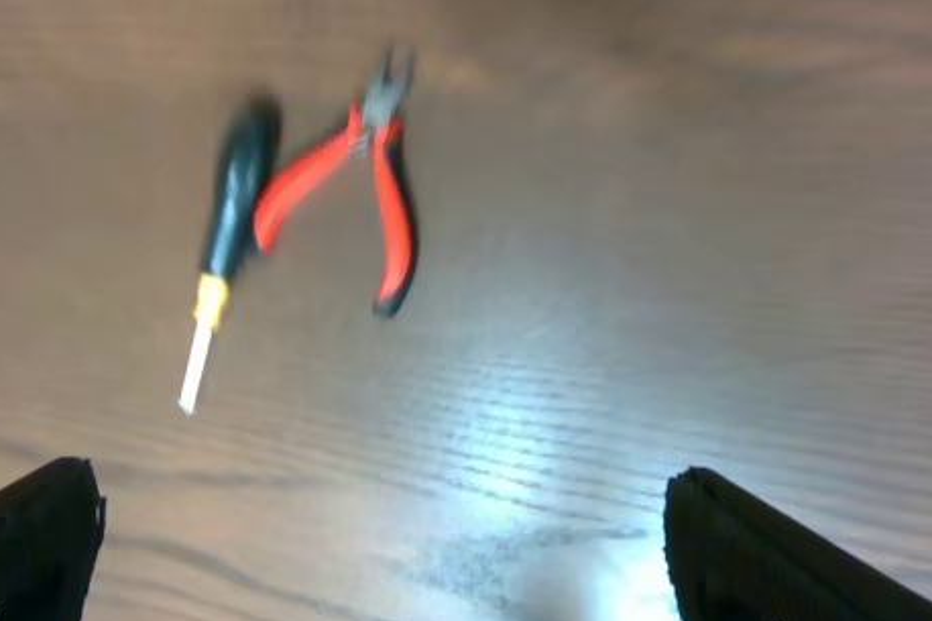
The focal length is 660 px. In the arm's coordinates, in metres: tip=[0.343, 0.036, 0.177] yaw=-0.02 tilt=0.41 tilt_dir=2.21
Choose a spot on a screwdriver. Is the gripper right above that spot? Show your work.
Screwdriver: pixel (247, 159)
Where the gripper would land: (498, 286)
Gap right in the picture ≈ -0.106 m
Gap up in the picture ≈ 0.052 m
Picture right, in the arm's axes = (cos(yaw), sin(yaw)) = (cos(-0.02), sin(-0.02)) = (1.000, -0.020)
Picture up, in the arm's axes = (-sin(yaw), cos(yaw)) = (0.020, 1.000)
Move = gap right × picture right + gap up × picture up = -0.106 × (1.000, -0.020) + 0.052 × (0.020, 1.000) = (-0.105, 0.054) m
Goal = tip + move = (0.343, 0.036) + (-0.105, 0.054) = (0.238, 0.090) m
Distance to move = √((-0.105)² + 0.054²) = 0.118 m
Lined up (within 0.02 m)? 0.118 ≥ 0.02, so no
